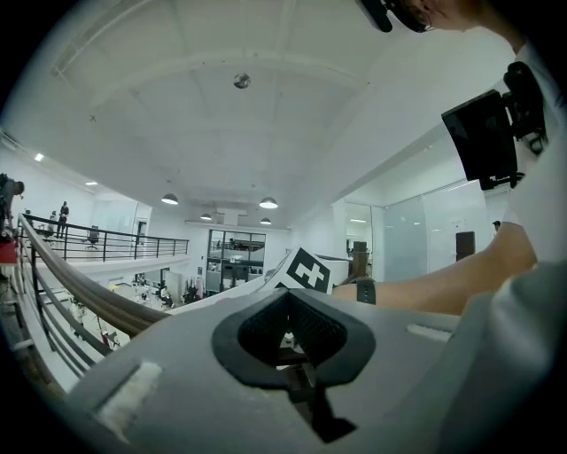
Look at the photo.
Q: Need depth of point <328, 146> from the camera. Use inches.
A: 111.1 in
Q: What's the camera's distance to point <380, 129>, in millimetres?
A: 1249 mm
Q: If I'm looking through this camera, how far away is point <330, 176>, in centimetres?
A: 264.4 cm
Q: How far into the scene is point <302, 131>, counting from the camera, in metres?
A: 2.708 m
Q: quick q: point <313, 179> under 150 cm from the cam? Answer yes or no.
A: No
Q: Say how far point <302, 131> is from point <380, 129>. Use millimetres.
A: 1905 mm
